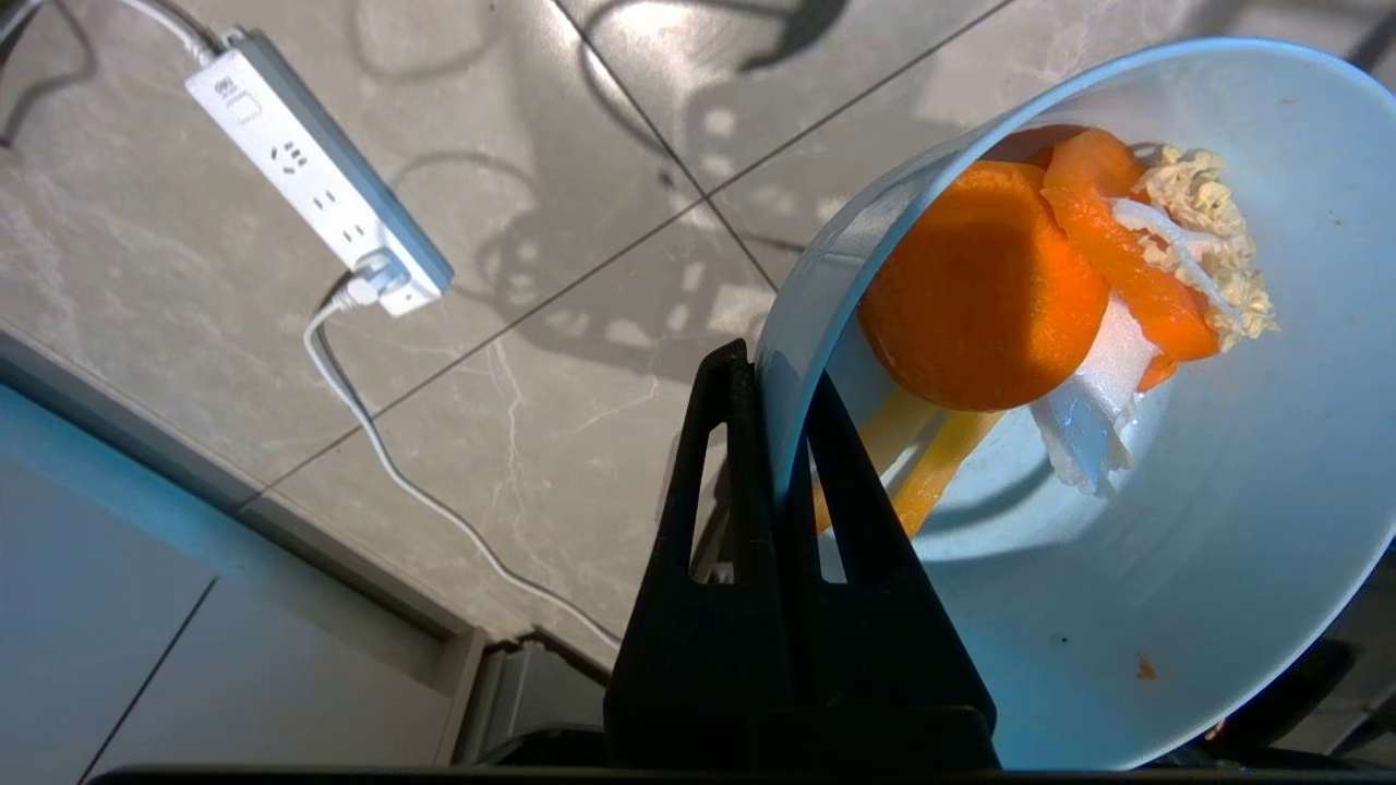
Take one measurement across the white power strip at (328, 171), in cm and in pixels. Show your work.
True size ~ 6.4 cm
Endpoints: (291, 204), (355, 147)
Size in the image = sqrt((355 - 291)**2 + (204 - 147)**2) = 86 px
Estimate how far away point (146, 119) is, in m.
0.522
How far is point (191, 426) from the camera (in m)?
0.740
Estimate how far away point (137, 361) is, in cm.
68.3
